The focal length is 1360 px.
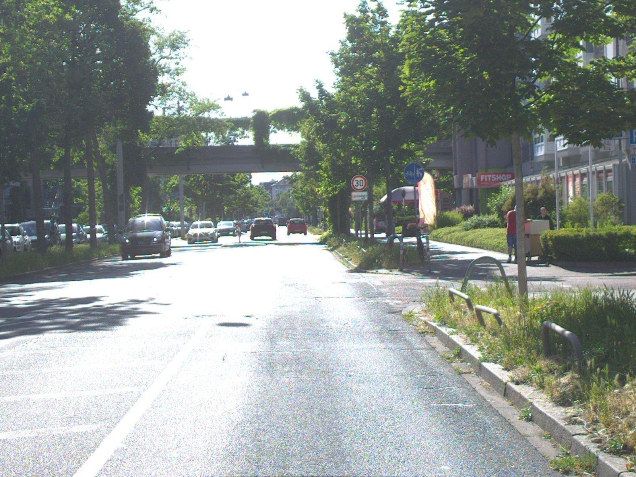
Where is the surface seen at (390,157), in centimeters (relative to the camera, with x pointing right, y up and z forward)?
(244, 271, 4580)

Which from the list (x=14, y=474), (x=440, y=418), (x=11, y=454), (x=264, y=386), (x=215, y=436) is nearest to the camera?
(x=14, y=474)

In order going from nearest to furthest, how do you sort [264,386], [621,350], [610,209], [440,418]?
1. [440,418]
2. [621,350]
3. [264,386]
4. [610,209]

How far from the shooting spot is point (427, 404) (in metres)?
11.2

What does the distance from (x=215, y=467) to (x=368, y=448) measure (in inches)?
50.0

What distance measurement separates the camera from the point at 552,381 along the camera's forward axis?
11.0 m

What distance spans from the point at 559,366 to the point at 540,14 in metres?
5.00

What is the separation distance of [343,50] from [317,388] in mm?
35464

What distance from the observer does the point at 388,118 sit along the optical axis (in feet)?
135

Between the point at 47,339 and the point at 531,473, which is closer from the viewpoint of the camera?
the point at 531,473

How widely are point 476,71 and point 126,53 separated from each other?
41.4 meters

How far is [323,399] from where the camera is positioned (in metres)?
11.5

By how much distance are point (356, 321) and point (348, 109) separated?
93.3 feet

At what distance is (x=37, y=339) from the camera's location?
17.0 meters

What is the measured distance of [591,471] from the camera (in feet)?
26.9

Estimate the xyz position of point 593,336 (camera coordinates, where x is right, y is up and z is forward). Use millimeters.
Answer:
(2480, -871, 12281)

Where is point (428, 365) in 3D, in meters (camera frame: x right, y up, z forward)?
(1.13, -1.30, 14.03)

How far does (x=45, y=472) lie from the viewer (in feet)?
27.1

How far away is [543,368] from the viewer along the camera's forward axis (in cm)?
1188

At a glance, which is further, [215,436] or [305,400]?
[305,400]

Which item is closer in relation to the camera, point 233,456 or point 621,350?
point 233,456

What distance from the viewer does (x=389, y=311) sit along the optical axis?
830 inches

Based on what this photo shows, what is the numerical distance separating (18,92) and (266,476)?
37988 millimetres
